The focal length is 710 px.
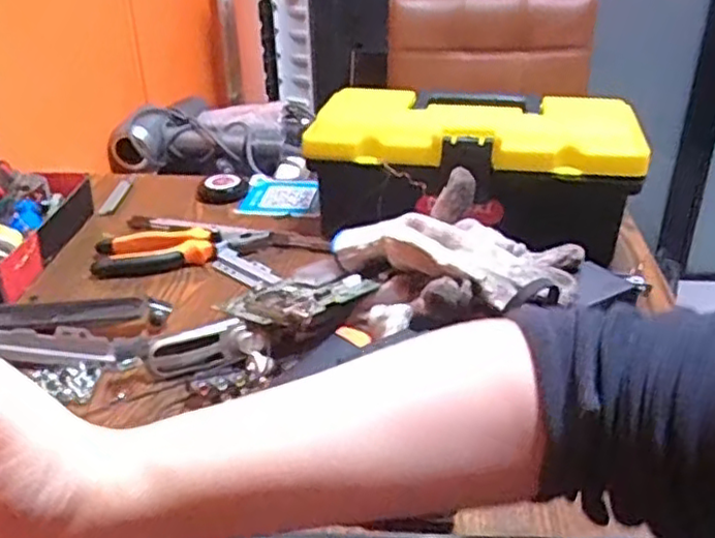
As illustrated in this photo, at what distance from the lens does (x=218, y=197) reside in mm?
807

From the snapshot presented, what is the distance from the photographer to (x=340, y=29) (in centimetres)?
183.7

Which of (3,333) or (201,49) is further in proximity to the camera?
(201,49)

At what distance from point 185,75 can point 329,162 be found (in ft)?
4.21

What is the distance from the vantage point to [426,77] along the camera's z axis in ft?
4.58

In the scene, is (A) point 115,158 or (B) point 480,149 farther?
(A) point 115,158

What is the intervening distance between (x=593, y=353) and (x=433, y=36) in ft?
3.43

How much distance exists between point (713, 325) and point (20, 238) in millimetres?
569

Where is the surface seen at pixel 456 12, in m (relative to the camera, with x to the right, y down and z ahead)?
(0.161, -0.416, 1.154)

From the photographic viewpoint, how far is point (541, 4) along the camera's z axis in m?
1.19

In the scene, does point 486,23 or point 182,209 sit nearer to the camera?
point 182,209

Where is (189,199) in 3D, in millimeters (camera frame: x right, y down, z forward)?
(-195, -81, 823)

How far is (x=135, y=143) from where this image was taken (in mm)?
1059

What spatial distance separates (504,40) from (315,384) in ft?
3.58

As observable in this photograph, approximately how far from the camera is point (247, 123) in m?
1.13

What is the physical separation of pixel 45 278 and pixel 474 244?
379 mm

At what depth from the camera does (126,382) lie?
51.5 centimetres

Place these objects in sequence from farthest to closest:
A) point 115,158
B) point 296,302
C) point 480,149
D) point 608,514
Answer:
point 115,158
point 480,149
point 296,302
point 608,514

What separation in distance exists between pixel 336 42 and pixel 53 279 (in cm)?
144.3

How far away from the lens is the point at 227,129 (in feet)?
3.72

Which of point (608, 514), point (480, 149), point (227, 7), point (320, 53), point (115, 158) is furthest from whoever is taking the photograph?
point (320, 53)

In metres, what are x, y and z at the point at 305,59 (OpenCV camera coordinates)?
(-0.116, -0.465, 1.575)

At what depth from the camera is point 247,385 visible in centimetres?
51.1
